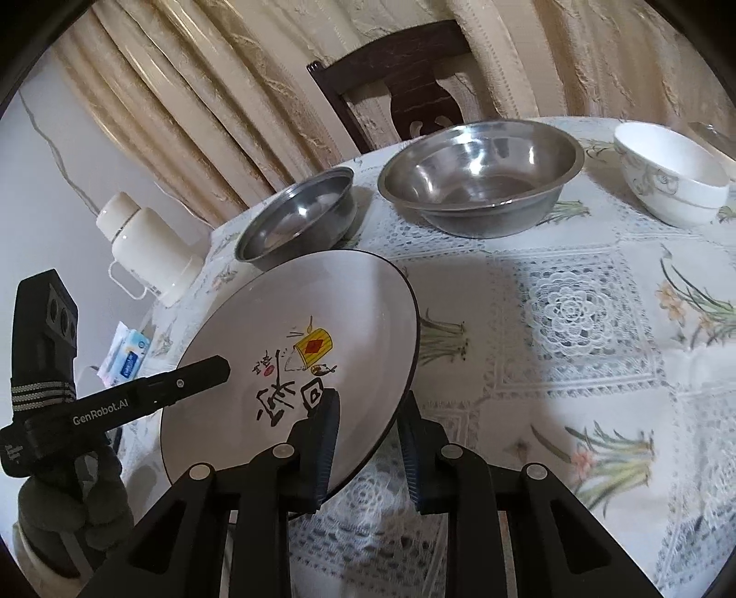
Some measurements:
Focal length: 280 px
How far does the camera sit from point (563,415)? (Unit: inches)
approx. 4.1 inches
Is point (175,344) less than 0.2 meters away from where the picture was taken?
nope
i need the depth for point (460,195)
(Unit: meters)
approx. 0.222 meters
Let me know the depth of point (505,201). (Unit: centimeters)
approx. 13.5 centimeters
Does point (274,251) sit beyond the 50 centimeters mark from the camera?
nope
